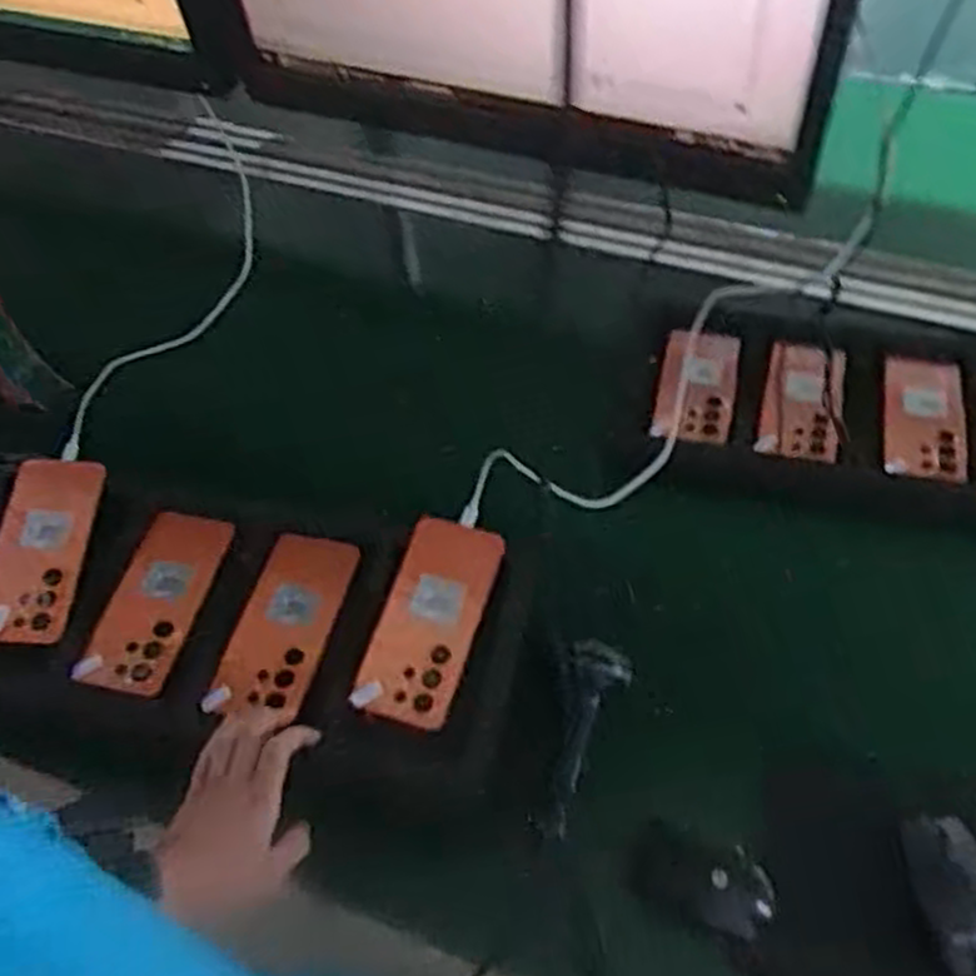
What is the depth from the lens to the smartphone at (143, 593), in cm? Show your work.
Edge pixels: (197, 516), (112, 690)
Real size across the view ≈ 16.5 cm
Size in the image = √((197 − 112)² + (690 − 516)²) = 194 px
Focal length ≈ 970 px
Distance from the camera = focal length × real size / size in the image = 970 × 16.5 / 194 = 82.5 cm
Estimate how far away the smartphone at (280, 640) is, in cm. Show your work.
Edge pixels: (320, 538), (243, 708)
Real size across the view ≈ 15.3 cm
Size in the image = √((320 − 243)² + (708 − 538)²) = 187 px
Distance from the camera = focal length × real size / size in the image = 970 × 15.3 / 187 = 79.4 cm
